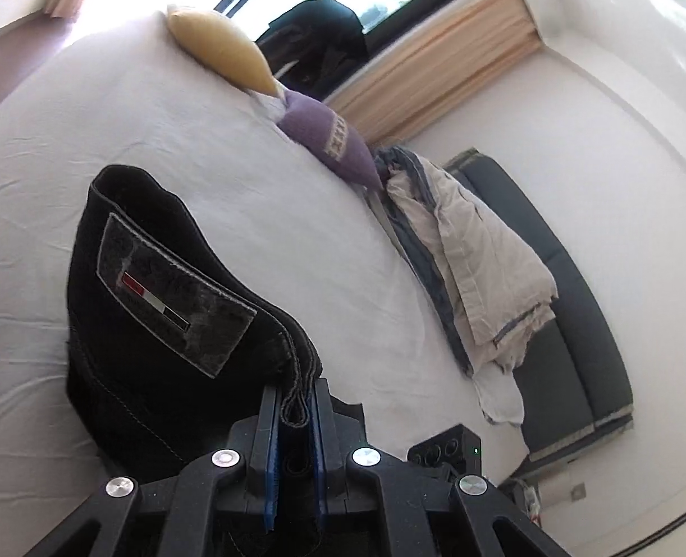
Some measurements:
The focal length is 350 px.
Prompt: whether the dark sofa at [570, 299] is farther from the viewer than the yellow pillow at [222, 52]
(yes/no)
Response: Yes

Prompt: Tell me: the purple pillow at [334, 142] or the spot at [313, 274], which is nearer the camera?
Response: spot at [313, 274]

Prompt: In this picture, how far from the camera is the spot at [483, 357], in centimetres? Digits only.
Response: 125.5

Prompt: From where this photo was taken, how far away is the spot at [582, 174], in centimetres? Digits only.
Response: 204.4

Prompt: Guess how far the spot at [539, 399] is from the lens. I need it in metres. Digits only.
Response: 1.703

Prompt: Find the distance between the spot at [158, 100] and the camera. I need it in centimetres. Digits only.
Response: 56.9

